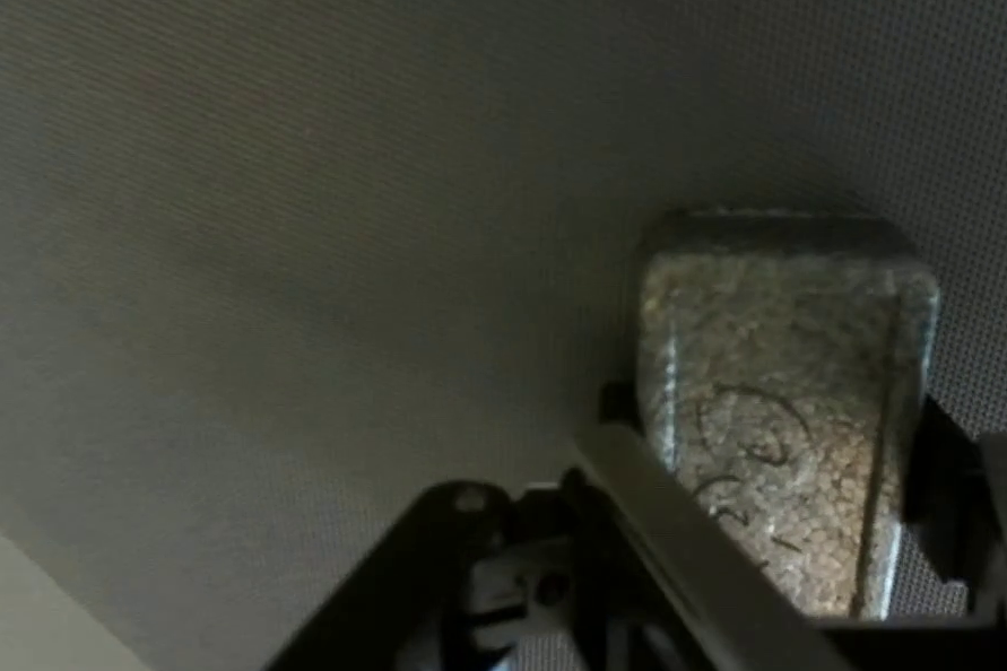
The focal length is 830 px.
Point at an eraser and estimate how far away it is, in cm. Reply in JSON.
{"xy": [784, 336], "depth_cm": 13.5}
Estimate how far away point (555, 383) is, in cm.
17.7
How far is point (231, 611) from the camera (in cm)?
22.0
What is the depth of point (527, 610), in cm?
11.3
